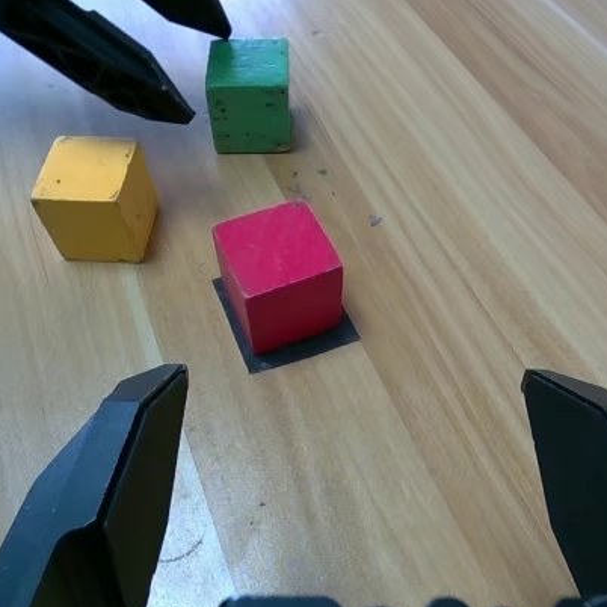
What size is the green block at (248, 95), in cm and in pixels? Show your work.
Actual size ≈ 5.4 cm
Edges: (246, 39), (250, 151)
Apparent size = √((250 - 246)² + (151 - 39)²) = 112 px
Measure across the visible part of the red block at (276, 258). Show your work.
Actual size ≈ 5.3 cm
Edges: (261, 211), (303, 337)
Apparent size = √((303 - 261)² + (337 - 211)²) = 133 px
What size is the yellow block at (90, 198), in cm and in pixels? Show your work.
Actual size ≈ 5.7 cm
Edges: (32, 196), (157, 201)
Apparent size = √((157 - 32)² + (201 - 196)²) = 125 px
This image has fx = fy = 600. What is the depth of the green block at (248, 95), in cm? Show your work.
Depth = focal length × actual size / apparent size = 600 × 5.4 / 112 = 28.9 cm
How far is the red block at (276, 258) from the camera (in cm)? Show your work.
Depth = focal length × actual size / apparent size = 600 × 5.3 / 133 = 23.9 cm
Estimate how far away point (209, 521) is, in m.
0.212
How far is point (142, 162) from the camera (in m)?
0.269
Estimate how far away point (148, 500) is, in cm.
9.9
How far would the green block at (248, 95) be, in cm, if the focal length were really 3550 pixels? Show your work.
Depth = focal length × actual size / apparent size = 3550 × 5.4 / 112 = 171.2 cm
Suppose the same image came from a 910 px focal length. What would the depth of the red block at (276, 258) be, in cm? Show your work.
Depth = focal length × actual size / apparent size = 910 × 5.3 / 133 = 36.3 cm
